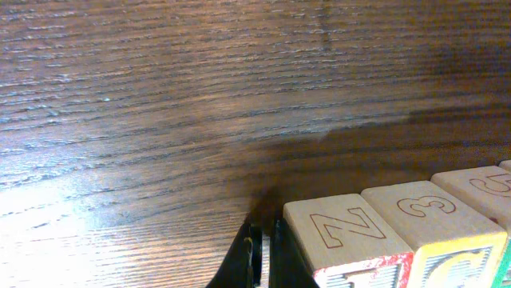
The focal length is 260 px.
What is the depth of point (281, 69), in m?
0.077
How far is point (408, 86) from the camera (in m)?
0.086
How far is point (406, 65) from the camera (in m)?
0.083
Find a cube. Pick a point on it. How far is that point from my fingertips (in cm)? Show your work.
Where the fingertips would meet: at (252, 236), depth ≈ 9.5 cm
Cube: at (357, 254), depth ≈ 7.2 cm
Ahead = object depth − fingertip depth = 7.2 − 9.5 = -2.3 cm
Right of the fingertips ≈ 2.9 cm
Down from the fingertips ≈ -0.3 cm
Total distance = √(ahead² + right² + down²) = √((-2.3)² + 2.9² + (-0.3)²) = 3.7 cm
